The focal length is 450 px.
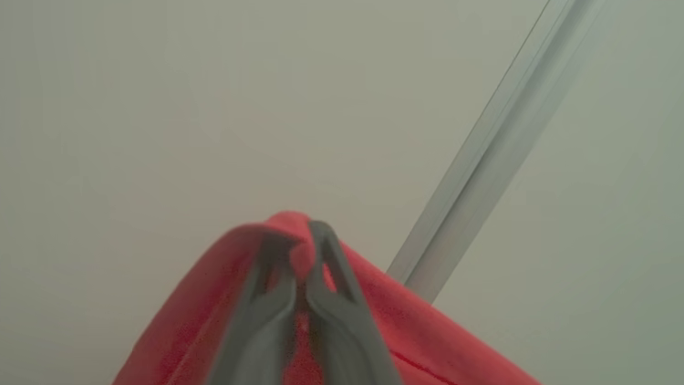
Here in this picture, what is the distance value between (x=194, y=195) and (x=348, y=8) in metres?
0.19

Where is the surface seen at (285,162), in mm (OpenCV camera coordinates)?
(-46, -24, 366)

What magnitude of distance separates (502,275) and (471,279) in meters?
0.04

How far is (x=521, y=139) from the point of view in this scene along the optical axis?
45.1 cm

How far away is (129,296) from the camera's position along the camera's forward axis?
0.35 meters

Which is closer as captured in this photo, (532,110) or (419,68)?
(419,68)

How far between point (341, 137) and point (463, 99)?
0.12 m

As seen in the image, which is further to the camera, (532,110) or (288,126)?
(532,110)

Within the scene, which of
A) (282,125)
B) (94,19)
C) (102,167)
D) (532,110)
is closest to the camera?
(94,19)

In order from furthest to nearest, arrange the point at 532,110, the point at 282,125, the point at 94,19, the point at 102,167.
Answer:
the point at 532,110
the point at 282,125
the point at 102,167
the point at 94,19

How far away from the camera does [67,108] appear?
0.958 ft

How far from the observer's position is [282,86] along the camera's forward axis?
1.128ft

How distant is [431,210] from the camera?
0.44 m

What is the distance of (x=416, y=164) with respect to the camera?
16.31 inches

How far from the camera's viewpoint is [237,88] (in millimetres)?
331

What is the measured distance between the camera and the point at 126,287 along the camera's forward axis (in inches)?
13.74

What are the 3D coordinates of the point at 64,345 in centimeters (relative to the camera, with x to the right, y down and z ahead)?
(-22.0, 12.2, 34.5)

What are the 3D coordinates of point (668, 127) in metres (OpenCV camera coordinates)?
(0.356, -0.072, 0.514)

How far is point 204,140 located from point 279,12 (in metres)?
0.11

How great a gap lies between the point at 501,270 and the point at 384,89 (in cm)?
24.7

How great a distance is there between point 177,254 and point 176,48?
16.0 cm

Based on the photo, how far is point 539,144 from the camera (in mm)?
460

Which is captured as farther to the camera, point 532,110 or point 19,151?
point 532,110
